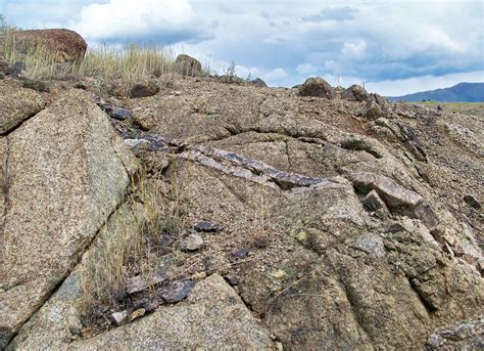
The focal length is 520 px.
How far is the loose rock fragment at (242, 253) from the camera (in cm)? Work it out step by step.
Edge pixels: (233, 255), (249, 250)
Real size ≈ 15.9 cm
Size in the image = √((249 − 233)² + (255 − 250)²) = 17 px
Depth = focal length × real size ÷ size in the image = 520 × 15.9 ÷ 17 = 486.4 cm
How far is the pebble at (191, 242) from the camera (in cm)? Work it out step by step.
Edge pixels: (180, 242), (204, 242)
Real size ≈ 22.2 cm
Size in the image = 204 − 180 = 24 px
Depth = focal length × real size ÷ size in the image = 520 × 22.2 ÷ 24 = 481.0 cm
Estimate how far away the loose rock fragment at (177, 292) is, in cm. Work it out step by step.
Edge pixels: (163, 300), (192, 280)
Real size ≈ 29.3 cm
Size in the image = √((192 − 163)² + (300 − 280)²) = 35 px
Depth = focal length × real size ÷ size in the image = 520 × 29.3 ÷ 35 = 435.3 cm
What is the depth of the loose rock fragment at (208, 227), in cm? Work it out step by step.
Edge pixels: (193, 226), (222, 226)
Real size ≈ 28.3 cm
Size in the image = 222 − 193 = 29 px
Depth = focal length × real size ÷ size in the image = 520 × 28.3 ÷ 29 = 507.4 cm
